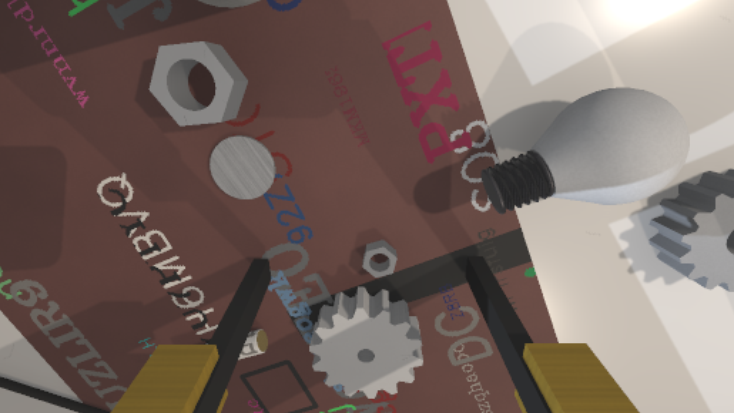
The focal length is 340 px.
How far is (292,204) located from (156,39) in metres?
0.077

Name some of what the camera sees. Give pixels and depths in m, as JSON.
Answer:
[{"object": "bulb", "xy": [596, 153], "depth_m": 0.097}, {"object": "coin", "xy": [243, 167], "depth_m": 0.130}, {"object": "nut", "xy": [379, 267], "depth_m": 0.144}, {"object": "gear", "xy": [367, 333], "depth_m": 0.142}]

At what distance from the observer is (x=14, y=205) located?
0.461ft

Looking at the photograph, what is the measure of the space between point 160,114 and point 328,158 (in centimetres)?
6.7

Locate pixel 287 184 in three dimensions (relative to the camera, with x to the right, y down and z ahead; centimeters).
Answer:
(-3.2, -0.9, 13.5)

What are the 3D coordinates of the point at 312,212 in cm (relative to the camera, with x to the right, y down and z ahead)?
(-2.3, 0.2, 13.9)

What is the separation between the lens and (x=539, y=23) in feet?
0.371

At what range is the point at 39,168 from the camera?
0.134 m

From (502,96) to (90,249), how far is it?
0.184 meters

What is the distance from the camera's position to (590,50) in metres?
0.116

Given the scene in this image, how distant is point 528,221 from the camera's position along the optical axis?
0.456 ft

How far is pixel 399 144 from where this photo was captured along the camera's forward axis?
0.128 meters

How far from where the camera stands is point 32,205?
140 mm

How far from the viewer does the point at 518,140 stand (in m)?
0.127

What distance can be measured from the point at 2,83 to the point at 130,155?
0.172 feet
